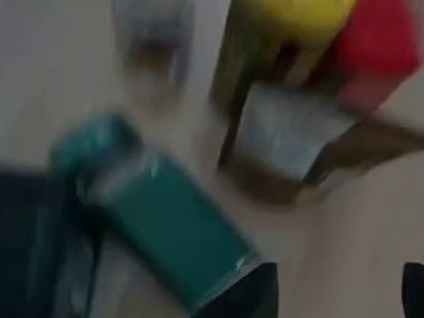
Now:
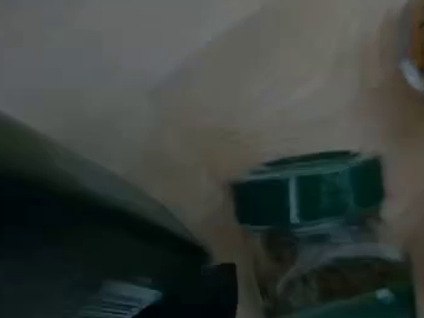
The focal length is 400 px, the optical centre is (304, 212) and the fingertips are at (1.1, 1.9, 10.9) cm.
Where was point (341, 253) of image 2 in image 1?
[124, 162]
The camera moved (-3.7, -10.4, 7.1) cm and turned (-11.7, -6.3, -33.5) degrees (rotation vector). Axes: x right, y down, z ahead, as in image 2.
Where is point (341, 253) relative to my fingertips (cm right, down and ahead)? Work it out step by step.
Same point in image 1: (124, 162)
Lens distortion: small
Corrected for the turn = (124, 162) rotated by (11.7, 6.3, 33.5) degrees = (244, 0)
Shift in y = 0 - 253 = -253 px
Pixels from centre = 0 - 212 = -212 px
Depth = (focal length * move down - pixels from centre * move ahead) / shift = (400 * (-10.4) - (-212) * 7.1) / (-253) = (-4160 - (-1505.2)) / (-253) = -2654.8 / (-253) = 10.5 cm
Right of the camera = (x - centre x) * depth / focal length = (341 - 304) * 10.5 / 400 = 1.0 cm
Down from the camera = (y - centre y) * depth / focal length = (253 - 212) * 10.5 / 400 = 1.1 cm
From the fingertips = (right, down, depth) - fingertips = (1.0, 1.1, 10.5) - (1.1, 1.9, 10.9) = (-0.1, -0.8, -0.4) cm
Between the fingers? yes
